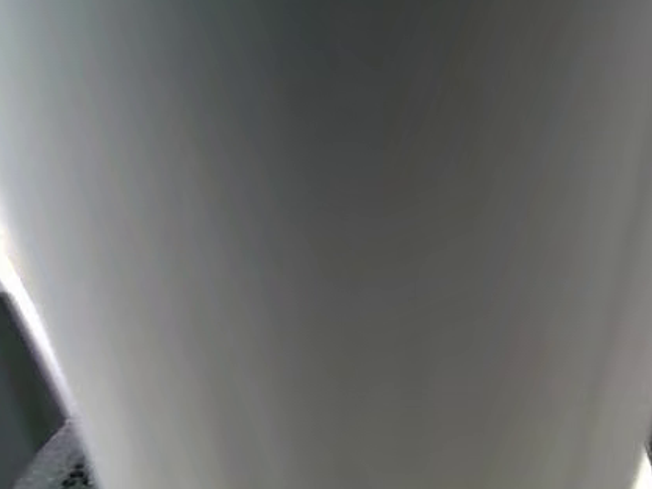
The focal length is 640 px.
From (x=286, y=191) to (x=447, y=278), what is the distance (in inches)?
0.55

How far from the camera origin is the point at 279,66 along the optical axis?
4.3 centimetres

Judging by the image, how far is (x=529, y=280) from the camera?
0.158 ft

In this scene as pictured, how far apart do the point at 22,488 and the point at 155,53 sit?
0.160 ft

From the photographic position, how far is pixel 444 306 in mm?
49

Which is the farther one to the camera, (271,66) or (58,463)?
(58,463)

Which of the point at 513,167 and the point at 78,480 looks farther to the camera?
the point at 78,480

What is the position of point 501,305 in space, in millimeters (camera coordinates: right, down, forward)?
(14, 5, 49)

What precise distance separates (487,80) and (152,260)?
0.094 ft

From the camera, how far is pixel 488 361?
0.051m

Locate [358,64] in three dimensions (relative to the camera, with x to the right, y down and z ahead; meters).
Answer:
(0.002, -0.012, 0.042)

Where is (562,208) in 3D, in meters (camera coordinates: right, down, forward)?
(0.018, -0.003, 0.046)

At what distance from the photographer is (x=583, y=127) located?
0.044 metres

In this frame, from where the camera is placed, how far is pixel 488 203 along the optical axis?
0.150 feet

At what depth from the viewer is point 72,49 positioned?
0.148ft

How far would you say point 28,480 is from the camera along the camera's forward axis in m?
0.068

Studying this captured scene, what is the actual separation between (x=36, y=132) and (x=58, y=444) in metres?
0.039

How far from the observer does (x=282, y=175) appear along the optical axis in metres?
0.046

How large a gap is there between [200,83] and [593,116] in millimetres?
28

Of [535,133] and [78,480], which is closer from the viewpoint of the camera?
[535,133]
